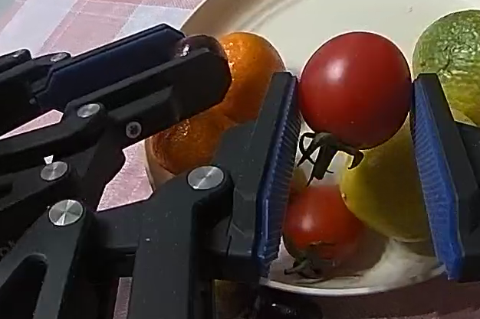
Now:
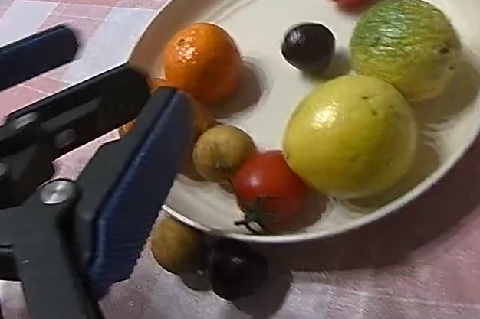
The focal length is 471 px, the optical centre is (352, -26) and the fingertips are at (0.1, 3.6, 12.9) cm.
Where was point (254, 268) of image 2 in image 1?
[306, 318]
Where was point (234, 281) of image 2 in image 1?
out of view
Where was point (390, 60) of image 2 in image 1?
[464, 85]
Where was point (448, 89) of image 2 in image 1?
out of view
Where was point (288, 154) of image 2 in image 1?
[347, 193]
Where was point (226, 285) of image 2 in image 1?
out of view
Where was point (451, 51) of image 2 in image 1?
out of view
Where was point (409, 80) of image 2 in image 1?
out of view
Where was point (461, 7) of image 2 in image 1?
out of view
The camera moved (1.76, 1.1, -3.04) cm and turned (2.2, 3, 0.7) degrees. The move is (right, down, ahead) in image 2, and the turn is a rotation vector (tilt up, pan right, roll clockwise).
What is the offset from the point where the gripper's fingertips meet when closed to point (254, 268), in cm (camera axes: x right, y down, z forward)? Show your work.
Same point in image 1: (306, 318)
Lens distortion: too large to triangulate
Depth ≈ 16.2 cm
Right of the camera ≈ -4.0 cm
Down from the camera ≈ 12.0 cm
Offset = (right, down, depth) - fingertips = (-4.0, 12.0, 16.2) - (0.1, 3.6, 12.9) = (-4.1, 8.4, 3.3) cm
If I closed now, would that point be between the fingertips? no
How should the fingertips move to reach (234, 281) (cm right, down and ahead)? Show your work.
Same point in image 1: out of view, so can't triangulate
Depth ≈ 15.8 cm
Right of the camera ≈ -4.9 cm
Down from the camera ≈ 12.6 cm
Offset = (right, down, depth) - fingertips = (-4.9, 12.6, 15.8) - (0.1, 3.6, 12.9) = (-5.0, 9.0, 2.9) cm
If I closed now, would that point be between the fingertips? no
